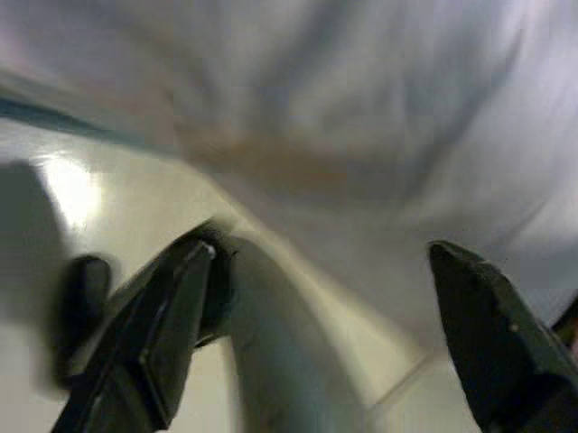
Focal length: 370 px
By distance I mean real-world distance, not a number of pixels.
point (265, 309) to point (555, 360) dist:
7.7 in
depth at point (509, 312):
3.0 in
farther object (point (522, 354) | point (50, 207)):
point (50, 207)
